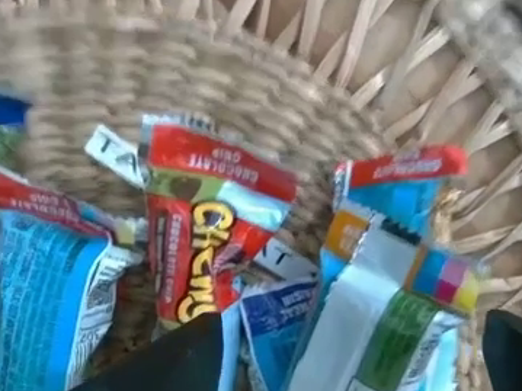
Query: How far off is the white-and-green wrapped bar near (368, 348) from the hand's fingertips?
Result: approx. 0.013 m
